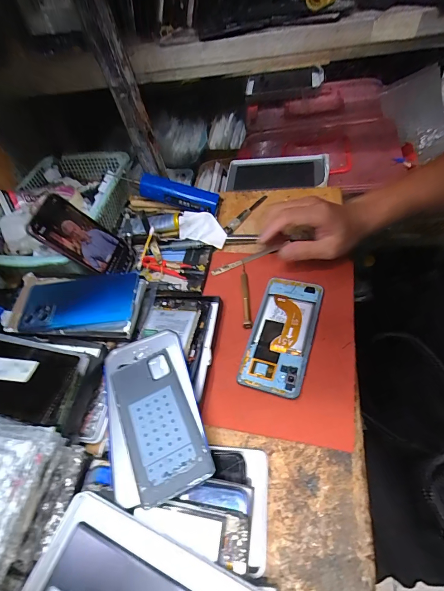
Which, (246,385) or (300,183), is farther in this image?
(300,183)

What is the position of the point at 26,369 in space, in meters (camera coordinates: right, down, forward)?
(-0.204, 0.077, 0.340)

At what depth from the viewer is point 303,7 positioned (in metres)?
0.375

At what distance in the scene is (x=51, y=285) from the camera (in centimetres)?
45.8

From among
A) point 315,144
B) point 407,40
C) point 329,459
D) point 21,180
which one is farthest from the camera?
point 315,144

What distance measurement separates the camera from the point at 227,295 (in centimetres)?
45.9

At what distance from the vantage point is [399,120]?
63.3 cm

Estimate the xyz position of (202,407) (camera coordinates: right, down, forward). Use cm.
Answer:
(-2.3, 12.9, 37.5)

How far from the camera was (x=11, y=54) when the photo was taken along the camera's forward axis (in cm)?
43.0

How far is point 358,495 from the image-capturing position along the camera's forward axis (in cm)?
30.6

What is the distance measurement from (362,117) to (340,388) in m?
0.561

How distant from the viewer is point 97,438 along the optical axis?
0.368 metres

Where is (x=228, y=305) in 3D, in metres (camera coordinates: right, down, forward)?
(0.008, 0.014, 0.449)

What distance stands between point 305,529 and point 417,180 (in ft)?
1.375

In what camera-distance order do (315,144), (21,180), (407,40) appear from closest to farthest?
1. (407,40)
2. (21,180)
3. (315,144)

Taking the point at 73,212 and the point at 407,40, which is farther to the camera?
the point at 73,212

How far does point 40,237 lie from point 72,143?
47.6 cm

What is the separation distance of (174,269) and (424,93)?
572mm

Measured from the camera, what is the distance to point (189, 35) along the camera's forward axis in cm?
42.4

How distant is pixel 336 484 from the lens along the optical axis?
31.5cm

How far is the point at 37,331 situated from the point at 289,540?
0.369m

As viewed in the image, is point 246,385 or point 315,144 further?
point 315,144

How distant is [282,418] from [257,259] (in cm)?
23.0
